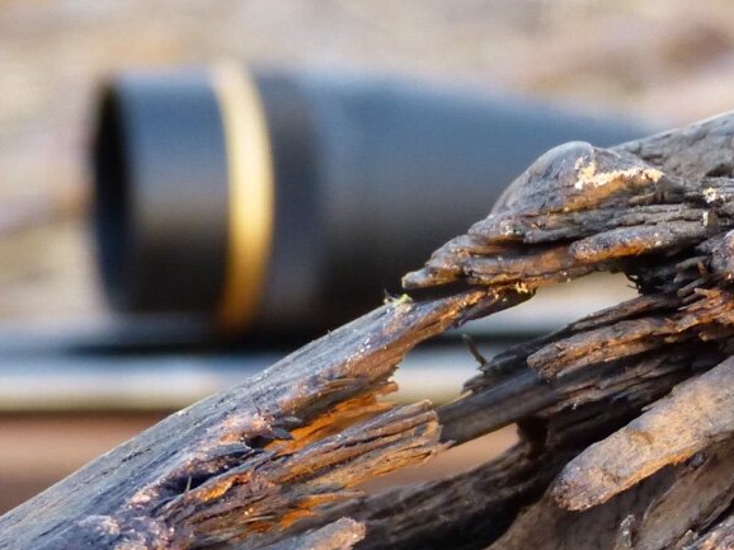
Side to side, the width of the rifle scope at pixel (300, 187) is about five centimetres.
